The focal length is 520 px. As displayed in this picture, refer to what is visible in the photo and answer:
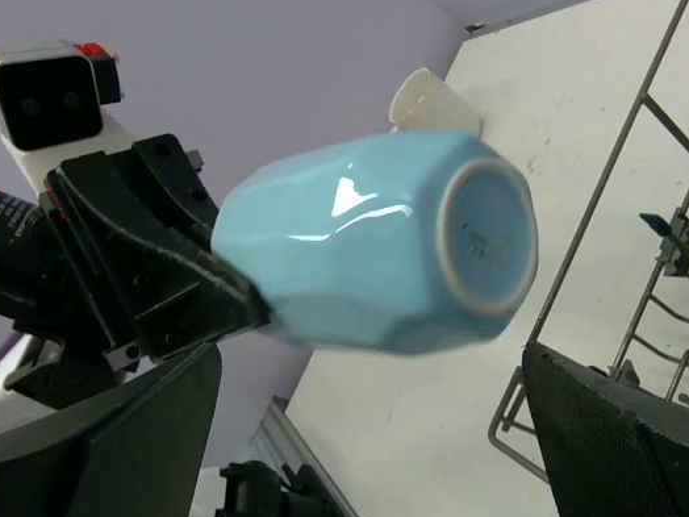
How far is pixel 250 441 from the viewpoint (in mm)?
903

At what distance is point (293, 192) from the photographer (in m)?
0.167

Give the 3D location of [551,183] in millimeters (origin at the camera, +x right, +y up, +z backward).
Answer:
(229, 83, -562)

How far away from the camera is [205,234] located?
0.217 metres

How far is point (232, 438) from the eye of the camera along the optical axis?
891 mm

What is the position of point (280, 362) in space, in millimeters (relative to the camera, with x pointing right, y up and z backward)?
(-110, -180, -898)

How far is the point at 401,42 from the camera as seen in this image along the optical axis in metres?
0.875

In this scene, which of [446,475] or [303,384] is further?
[303,384]

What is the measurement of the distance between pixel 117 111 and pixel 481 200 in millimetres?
709

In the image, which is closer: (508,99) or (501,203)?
(501,203)

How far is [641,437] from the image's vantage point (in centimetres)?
7.6

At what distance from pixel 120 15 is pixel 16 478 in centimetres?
77.6

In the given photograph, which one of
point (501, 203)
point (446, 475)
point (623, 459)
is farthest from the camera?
point (446, 475)

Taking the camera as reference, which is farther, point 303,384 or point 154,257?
point 303,384

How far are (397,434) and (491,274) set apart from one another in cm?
50.0

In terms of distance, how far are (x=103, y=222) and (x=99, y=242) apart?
0.016 m

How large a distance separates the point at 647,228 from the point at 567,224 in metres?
0.089

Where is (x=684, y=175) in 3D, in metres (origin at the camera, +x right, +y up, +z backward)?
(0.293, 0.072, -0.430)

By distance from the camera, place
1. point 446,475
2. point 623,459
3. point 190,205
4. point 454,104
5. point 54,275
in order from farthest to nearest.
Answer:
point 454,104 → point 446,475 → point 54,275 → point 190,205 → point 623,459

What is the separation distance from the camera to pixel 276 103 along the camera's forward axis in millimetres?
812

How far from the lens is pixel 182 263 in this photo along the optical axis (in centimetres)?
20.0

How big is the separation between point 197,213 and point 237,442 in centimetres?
76.0

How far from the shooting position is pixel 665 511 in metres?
0.069
